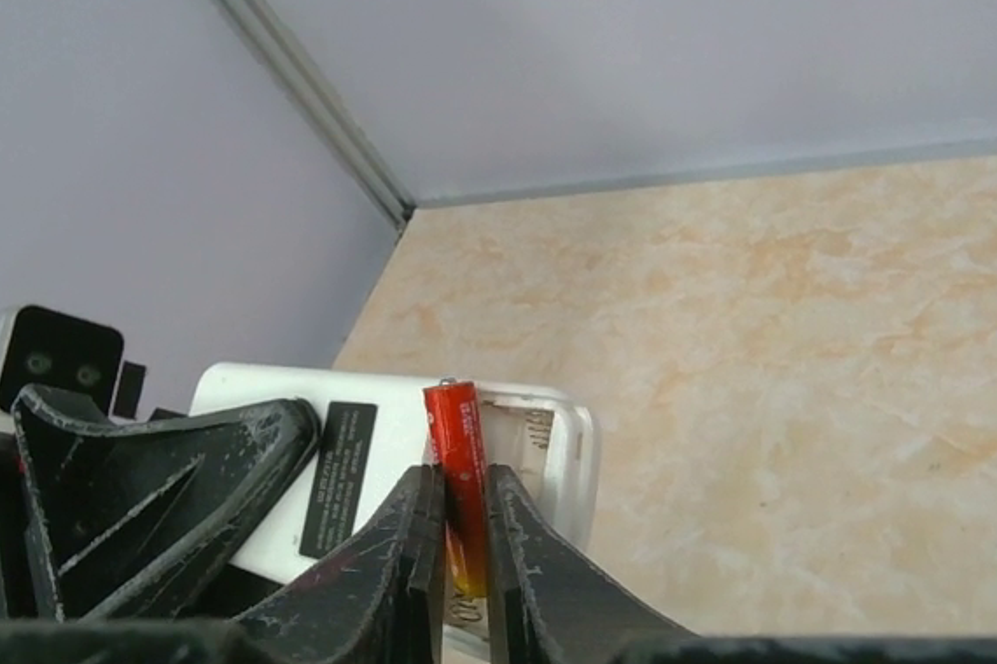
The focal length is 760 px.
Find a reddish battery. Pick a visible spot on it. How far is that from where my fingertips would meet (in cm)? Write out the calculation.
Where the fingertips would meet: pixel (461, 481), depth ≈ 14.9 cm
Reddish battery: pixel (452, 406), depth ≈ 14.2 cm
Forward = object depth - fingertip depth = 14.2 - 14.9 = -0.7 cm
Right of the fingertips ≈ -0.2 cm
Down from the fingertips ≈ -1.5 cm
Straight-line distance = √(forward² + right² + down²) = √((-0.7)² + (-0.2)² + (-1.5)²) = 1.7 cm
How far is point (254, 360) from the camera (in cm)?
77.8
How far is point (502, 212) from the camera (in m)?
0.800
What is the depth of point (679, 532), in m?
0.503
